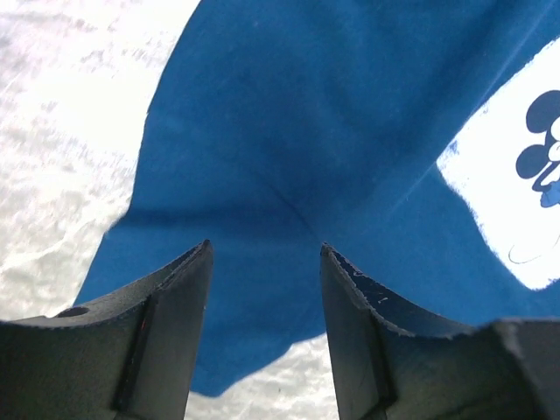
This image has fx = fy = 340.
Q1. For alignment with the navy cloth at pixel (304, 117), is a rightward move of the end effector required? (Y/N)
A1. Y.

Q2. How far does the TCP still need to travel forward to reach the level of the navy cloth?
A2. 9.1 cm in the pointing direction.

